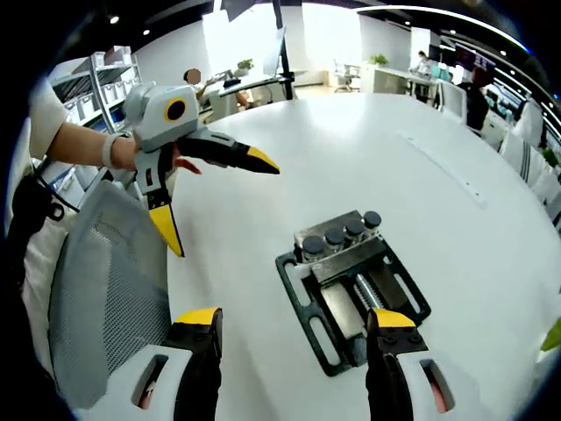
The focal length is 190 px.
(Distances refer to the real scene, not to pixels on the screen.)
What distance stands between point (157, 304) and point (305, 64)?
189.52 inches

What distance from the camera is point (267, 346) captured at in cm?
16.4

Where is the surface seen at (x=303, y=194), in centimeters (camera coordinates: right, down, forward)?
(2.3, -4.6, 29.3)

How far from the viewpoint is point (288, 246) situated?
23.7 centimetres

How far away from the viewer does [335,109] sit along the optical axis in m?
0.545

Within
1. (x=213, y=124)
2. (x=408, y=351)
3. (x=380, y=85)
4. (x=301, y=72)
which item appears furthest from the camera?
(x=380, y=85)

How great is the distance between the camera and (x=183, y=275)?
0.732 feet

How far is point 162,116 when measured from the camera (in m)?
0.135

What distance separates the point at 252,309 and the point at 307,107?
640 millimetres

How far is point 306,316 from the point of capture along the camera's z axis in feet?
0.578

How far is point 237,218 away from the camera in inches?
10.83

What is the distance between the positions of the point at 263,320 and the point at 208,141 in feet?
0.724

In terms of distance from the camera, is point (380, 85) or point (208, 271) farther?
point (380, 85)

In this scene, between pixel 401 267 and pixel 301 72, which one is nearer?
pixel 401 267

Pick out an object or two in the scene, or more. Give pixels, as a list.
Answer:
- grey mesh chair [106, 290]

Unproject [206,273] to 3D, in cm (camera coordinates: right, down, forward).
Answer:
(-10.9, 6.6, 22.3)

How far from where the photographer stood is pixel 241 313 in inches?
7.43

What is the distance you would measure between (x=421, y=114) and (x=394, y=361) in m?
0.872
